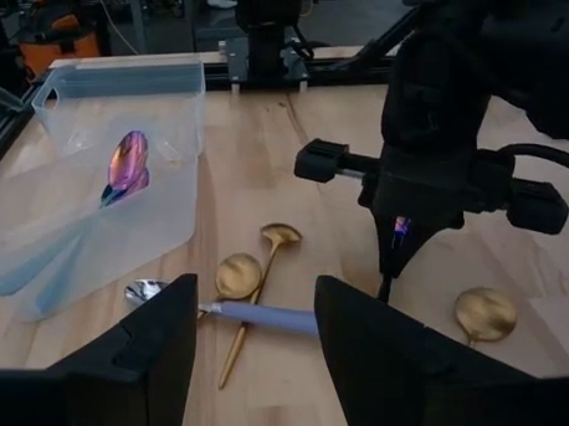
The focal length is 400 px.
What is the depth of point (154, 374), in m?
0.061
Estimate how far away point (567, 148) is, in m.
0.493
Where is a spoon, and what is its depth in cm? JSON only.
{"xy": [486, 314], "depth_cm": 29.6}
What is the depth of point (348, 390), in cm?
8.6
